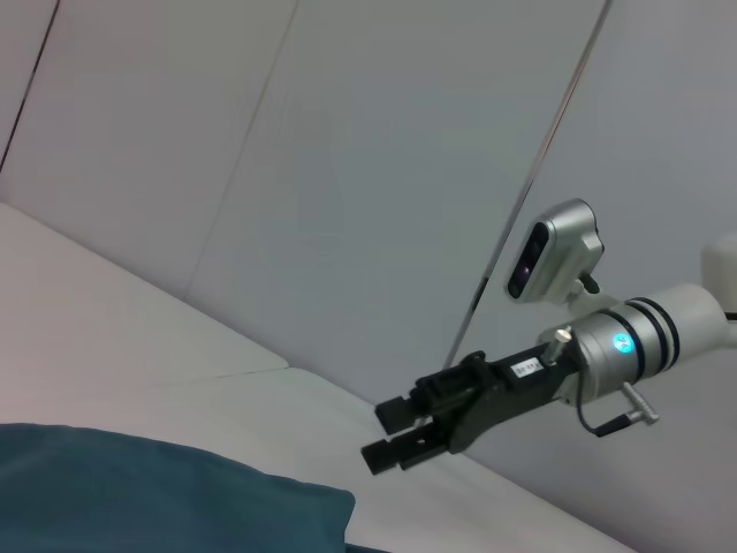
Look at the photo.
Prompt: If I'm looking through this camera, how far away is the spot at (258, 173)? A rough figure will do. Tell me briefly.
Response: The scene depth at the spot at (258, 173) is 95 cm.

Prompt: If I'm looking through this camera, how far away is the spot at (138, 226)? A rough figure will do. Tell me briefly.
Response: The scene depth at the spot at (138, 226) is 103 cm.

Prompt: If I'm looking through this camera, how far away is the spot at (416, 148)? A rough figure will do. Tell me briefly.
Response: The scene depth at the spot at (416, 148) is 87 cm.

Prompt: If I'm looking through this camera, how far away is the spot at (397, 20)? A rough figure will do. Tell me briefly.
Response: The scene depth at the spot at (397, 20) is 88 cm.

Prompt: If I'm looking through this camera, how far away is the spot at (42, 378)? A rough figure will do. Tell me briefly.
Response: The scene depth at the spot at (42, 378) is 57 cm.

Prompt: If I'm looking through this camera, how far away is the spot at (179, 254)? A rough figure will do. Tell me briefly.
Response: The scene depth at the spot at (179, 254) is 100 cm.

